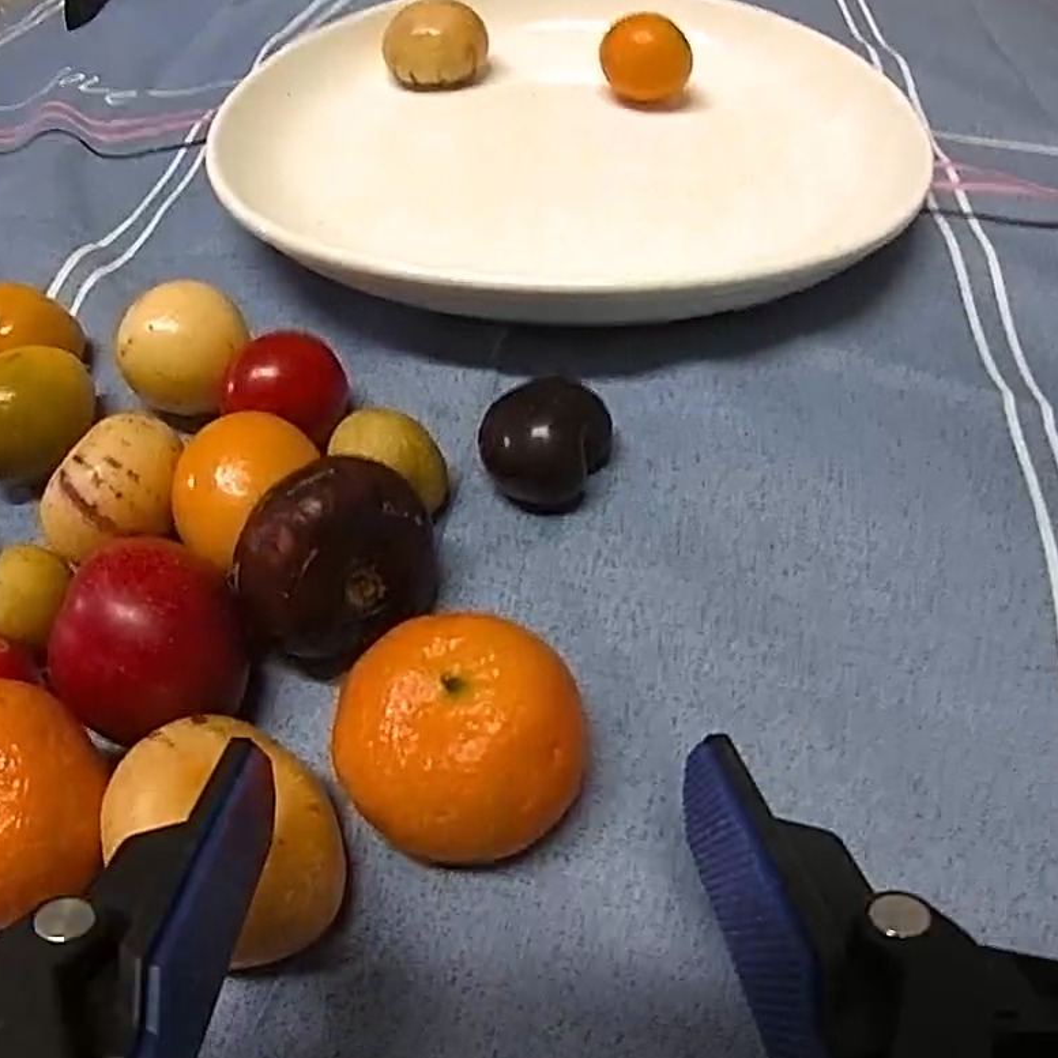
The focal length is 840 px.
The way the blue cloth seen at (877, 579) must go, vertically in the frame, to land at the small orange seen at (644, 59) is up.
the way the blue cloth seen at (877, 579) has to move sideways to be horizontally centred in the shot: left.
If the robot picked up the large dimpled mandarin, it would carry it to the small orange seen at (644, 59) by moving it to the right in the frame.
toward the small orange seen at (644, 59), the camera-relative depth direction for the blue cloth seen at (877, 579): farther
